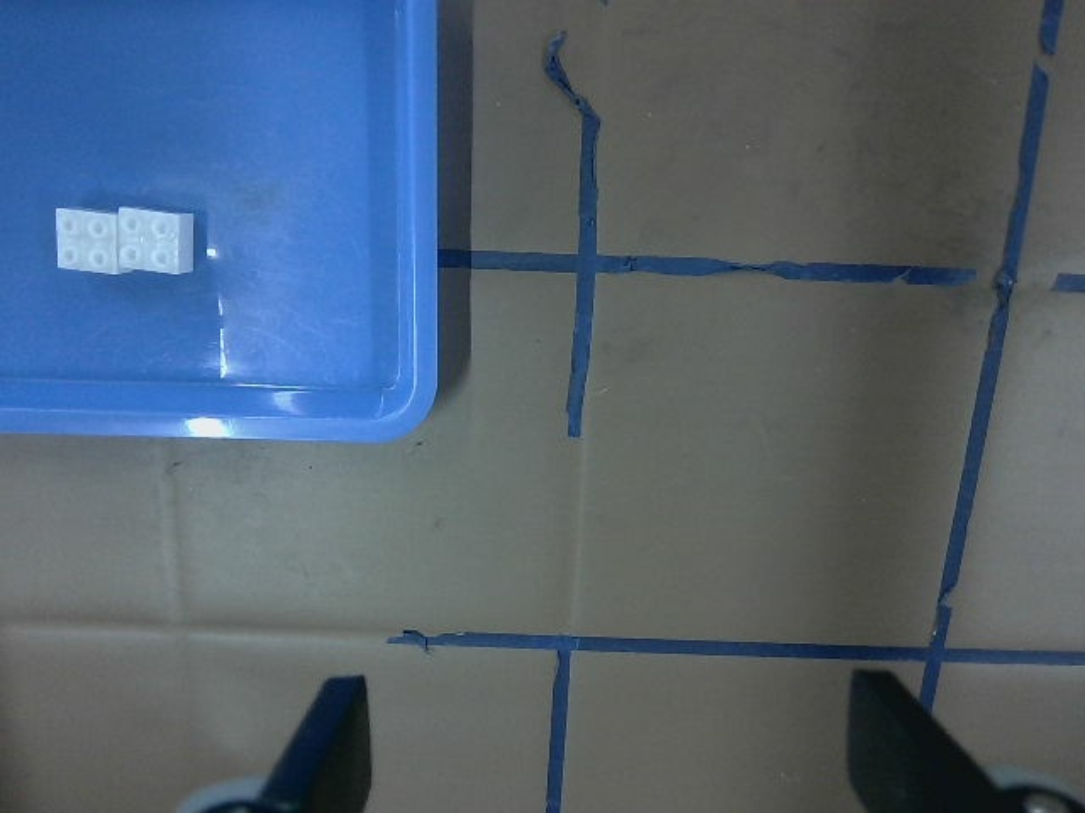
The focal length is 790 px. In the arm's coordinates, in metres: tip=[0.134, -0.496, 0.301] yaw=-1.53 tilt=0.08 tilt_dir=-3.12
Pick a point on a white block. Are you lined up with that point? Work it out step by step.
White block: at (156, 237)
Where the gripper would land: (567, 404)
Offset right in the image ≈ -0.216 m
Offset up in the image ≈ 0.101 m
Image right, in the arm's axes = (cos(yaw), sin(yaw)) = (cos(-1.53), sin(-1.53)) = (0.041, -0.999)
Image up, in the arm's axes = (-sin(yaw), cos(yaw)) = (0.999, 0.041)
Move = offset right × image right + offset up × image up = -0.216 × (0.041, -0.999) + 0.101 × (0.999, 0.041) = (0.092, 0.220) m
New position = tip + move = (0.134, -0.496) + (0.092, 0.220) = (0.226, -0.276) m
Distance to move = √(0.092² + 0.220²) = 0.238 m
Lined up (within 0.02 m)? 0.238 ≥ 0.02, so no
